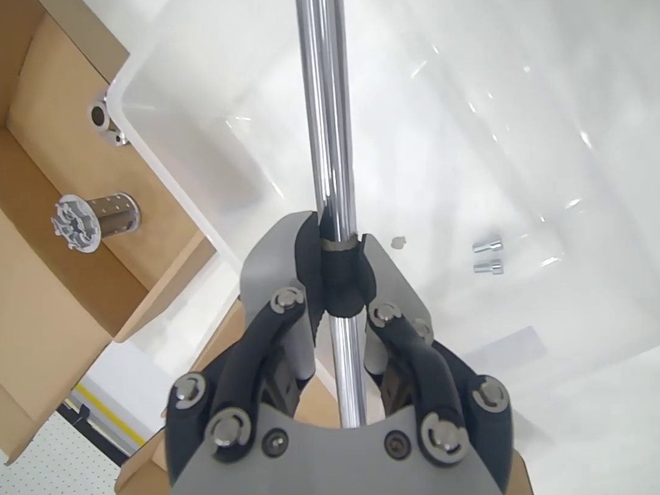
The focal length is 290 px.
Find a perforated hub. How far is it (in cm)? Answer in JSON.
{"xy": [91, 219], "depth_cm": 27.7}
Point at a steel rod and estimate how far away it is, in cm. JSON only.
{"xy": [326, 100], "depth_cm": 11.0}
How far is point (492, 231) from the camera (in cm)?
23.3
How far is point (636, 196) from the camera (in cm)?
20.1
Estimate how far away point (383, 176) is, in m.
0.24
